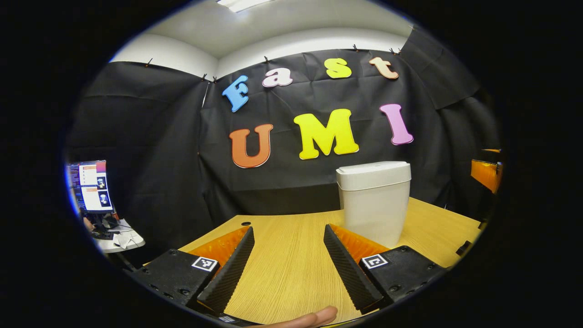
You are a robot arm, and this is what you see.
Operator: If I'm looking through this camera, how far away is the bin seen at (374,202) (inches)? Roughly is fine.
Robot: ~11 inches
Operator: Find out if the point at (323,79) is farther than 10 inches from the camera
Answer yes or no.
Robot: yes
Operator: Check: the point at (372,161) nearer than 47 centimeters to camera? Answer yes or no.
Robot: no
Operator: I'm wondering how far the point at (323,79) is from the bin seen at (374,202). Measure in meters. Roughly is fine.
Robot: ~0.89 meters
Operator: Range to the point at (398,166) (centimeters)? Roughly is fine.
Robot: ~25 centimeters
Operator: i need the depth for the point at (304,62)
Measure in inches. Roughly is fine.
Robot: ~31 inches
